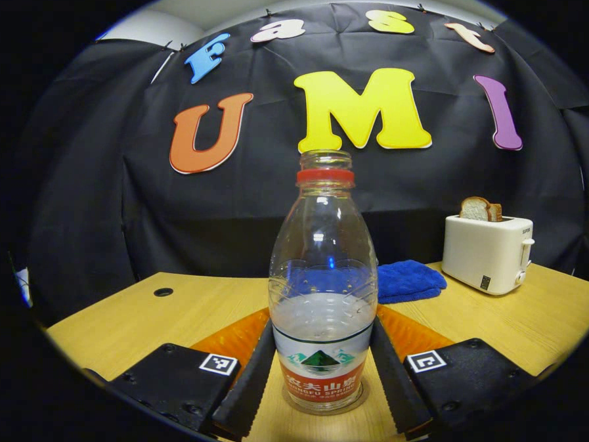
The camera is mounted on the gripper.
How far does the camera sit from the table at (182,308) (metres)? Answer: Approximately 0.357 m.
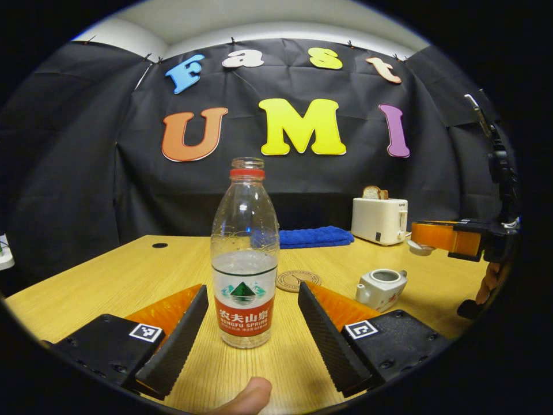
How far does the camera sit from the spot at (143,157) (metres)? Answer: Approximately 0.618 m.
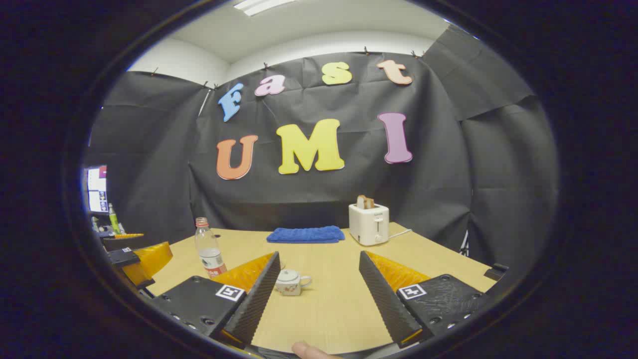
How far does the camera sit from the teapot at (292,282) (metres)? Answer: Approximately 0.279 m.
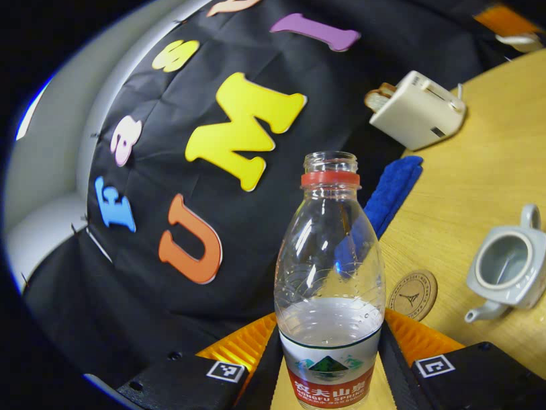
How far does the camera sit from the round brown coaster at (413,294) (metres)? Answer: Approximately 0.206 m.
